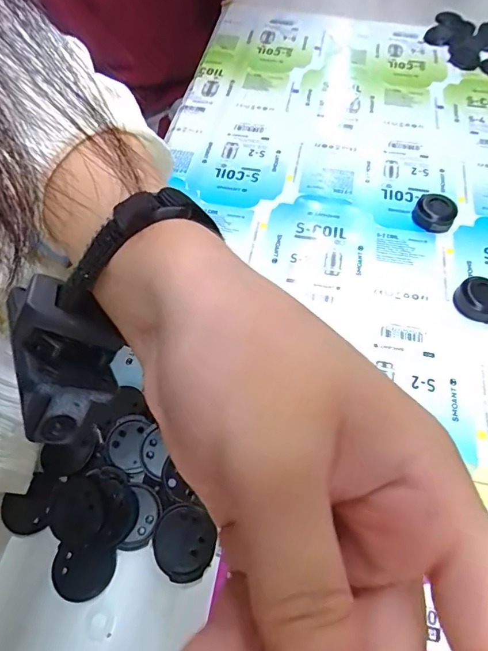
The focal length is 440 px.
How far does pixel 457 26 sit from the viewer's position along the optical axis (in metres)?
0.488

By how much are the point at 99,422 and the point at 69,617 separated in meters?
0.092

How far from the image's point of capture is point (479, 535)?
80 millimetres

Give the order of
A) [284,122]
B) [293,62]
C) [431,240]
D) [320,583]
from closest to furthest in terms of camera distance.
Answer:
[320,583] → [431,240] → [284,122] → [293,62]

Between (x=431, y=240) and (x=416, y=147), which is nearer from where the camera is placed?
(x=431, y=240)

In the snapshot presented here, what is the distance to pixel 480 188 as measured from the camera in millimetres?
351

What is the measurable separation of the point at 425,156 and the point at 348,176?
0.234ft

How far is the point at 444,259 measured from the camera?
314 millimetres

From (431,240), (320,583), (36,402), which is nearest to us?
(320,583)

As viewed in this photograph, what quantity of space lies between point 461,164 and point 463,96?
0.337ft

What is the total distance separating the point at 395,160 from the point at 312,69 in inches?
6.25

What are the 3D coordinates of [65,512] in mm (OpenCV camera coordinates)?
(-89, 94, 221)

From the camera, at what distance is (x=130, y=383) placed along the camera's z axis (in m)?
0.253

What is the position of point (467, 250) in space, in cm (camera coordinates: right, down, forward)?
(16.2, -5.5, 31.6)

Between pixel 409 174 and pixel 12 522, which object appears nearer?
pixel 12 522

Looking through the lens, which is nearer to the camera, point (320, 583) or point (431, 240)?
point (320, 583)

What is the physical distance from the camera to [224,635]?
0.294 ft

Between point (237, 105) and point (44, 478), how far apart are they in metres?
0.359

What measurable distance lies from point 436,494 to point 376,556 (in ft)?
0.060

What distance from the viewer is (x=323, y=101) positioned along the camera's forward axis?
16.56 inches

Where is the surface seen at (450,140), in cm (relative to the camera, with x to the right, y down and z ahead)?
(18.3, -16.4, 38.6)

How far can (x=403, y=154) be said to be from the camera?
14.70 inches

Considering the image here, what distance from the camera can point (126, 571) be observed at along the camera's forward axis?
0.212 m
